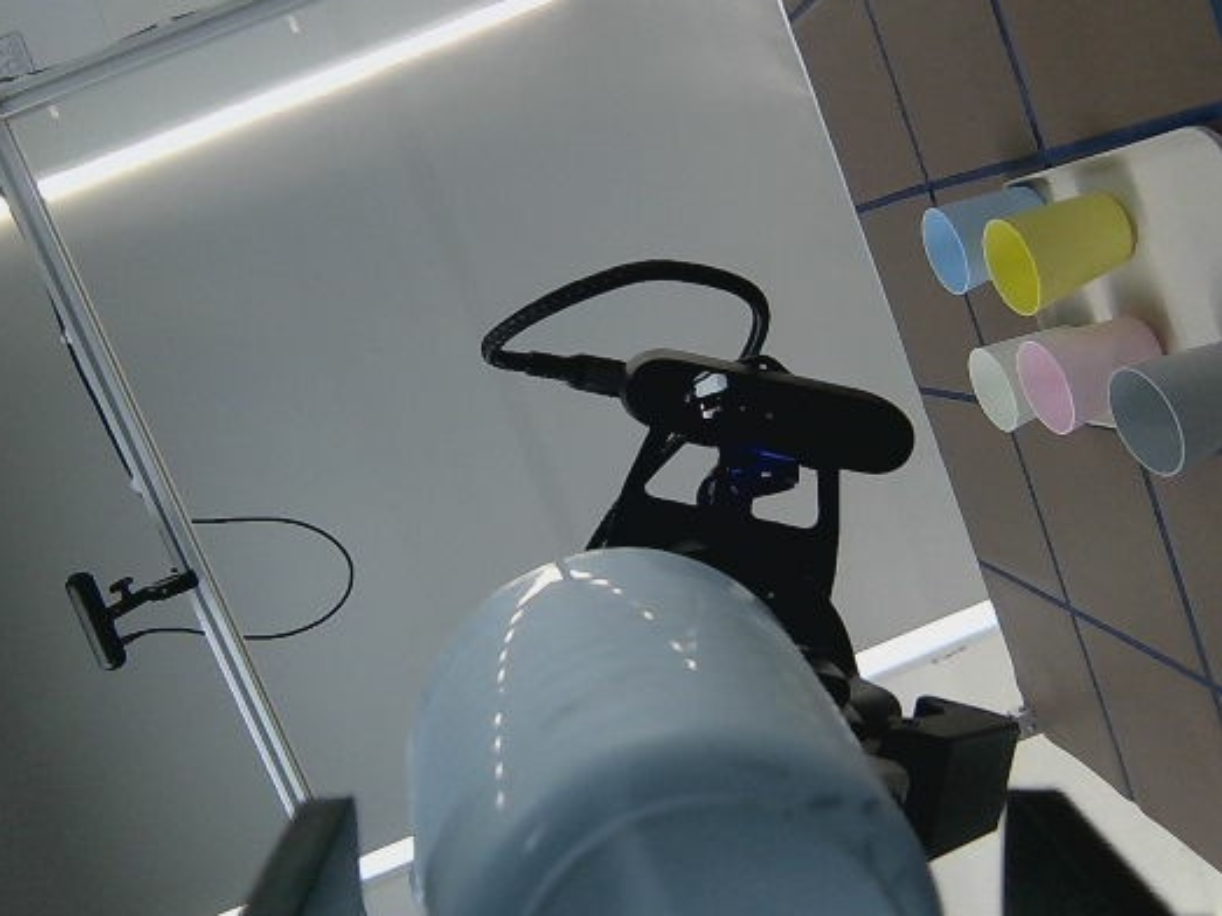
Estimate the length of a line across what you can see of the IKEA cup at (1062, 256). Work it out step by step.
Actual size ≈ 6.6 cm
Edges: (1047, 204), (1073, 291)
Apparent size = √((1073 - 1047)² + (291 - 204)²) = 91 px
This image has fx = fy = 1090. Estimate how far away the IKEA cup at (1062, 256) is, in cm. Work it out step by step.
Distance from the camera = focal length · actual size / apparent size = 1090 · 6.6 / 91 = 79.1 cm
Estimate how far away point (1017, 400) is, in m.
0.89
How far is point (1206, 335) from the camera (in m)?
0.75
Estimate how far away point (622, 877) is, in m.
0.13
